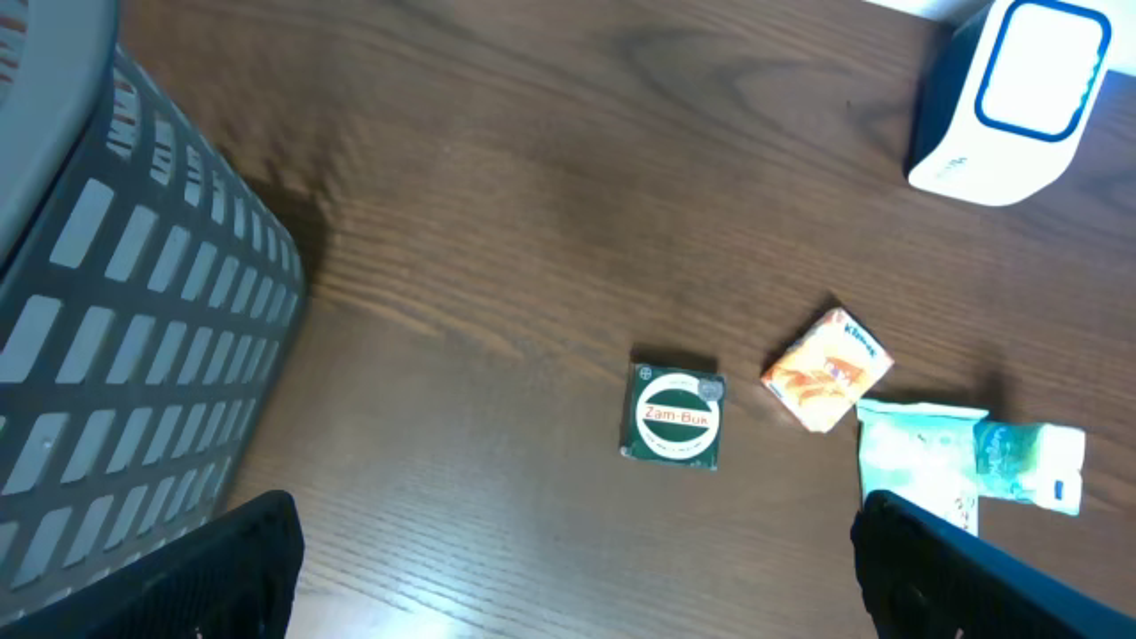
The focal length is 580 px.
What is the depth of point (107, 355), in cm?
20.2
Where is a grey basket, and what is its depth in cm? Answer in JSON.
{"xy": [151, 276], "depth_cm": 21.1}
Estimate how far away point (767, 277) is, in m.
0.427
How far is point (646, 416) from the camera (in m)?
0.381
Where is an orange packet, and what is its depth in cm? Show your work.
Location: (835, 364)
Edges: (789, 410), (867, 332)
Size in the image = √((867 − 789)² + (410 − 332)²) = 110 px
True size ≈ 7.5 cm
Depth = focal length × true size ÷ size in the image = 580 × 7.5 ÷ 110 = 39.5 cm
